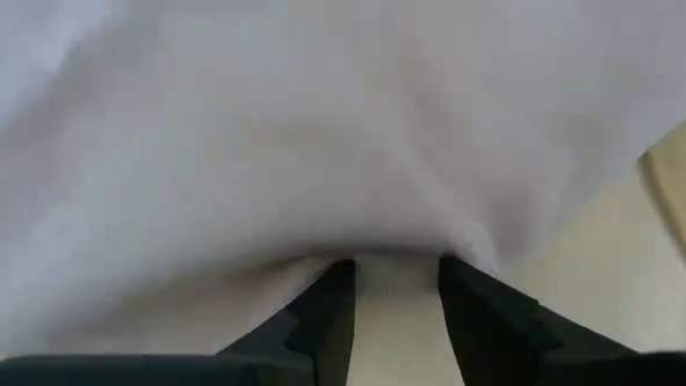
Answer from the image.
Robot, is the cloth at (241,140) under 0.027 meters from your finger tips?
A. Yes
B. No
B
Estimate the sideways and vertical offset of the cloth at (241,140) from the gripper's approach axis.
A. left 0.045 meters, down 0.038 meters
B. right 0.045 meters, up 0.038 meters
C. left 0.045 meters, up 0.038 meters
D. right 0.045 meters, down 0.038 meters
C
